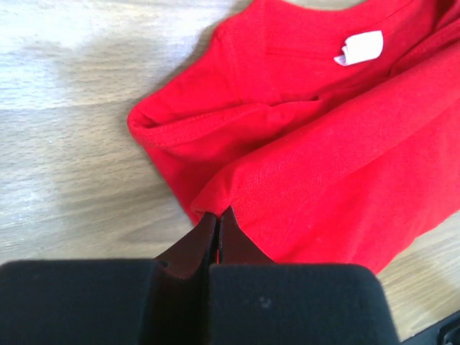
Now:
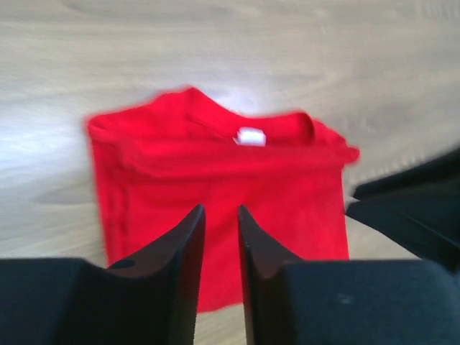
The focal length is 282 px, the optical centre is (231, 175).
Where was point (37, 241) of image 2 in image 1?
hidden
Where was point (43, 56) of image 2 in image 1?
[143, 36]
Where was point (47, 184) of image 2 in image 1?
[135, 219]
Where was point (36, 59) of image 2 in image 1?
[132, 41]
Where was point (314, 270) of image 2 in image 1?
on the gripper
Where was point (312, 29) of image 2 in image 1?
out of view
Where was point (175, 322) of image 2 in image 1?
on the gripper
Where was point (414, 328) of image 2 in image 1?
on the gripper
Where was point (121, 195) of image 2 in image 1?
hidden
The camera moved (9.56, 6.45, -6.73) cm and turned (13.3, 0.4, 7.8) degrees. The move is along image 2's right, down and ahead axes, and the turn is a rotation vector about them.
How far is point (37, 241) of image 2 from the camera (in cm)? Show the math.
In image 1: hidden, so can't triangulate
Depth ≈ 22.1 cm
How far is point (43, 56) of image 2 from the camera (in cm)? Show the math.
In image 1: (143, 36)
Lens distortion: small
Without the rotation = (143, 36) rotated by (-13.3, -0.4, -7.8) degrees = (135, 122)
Shift in x = 135 - 43 = 92 px
Pixels from centre = 135 - 231 = -96 px
Depth = (focal length * move right - pixels from centre * move ahead) / shift = (282 * 9.56 - (-96) * (-6.73)) / 92 = (2695.92 - 646.08) / 92 = 2049.84 / 92 = 22.3 cm
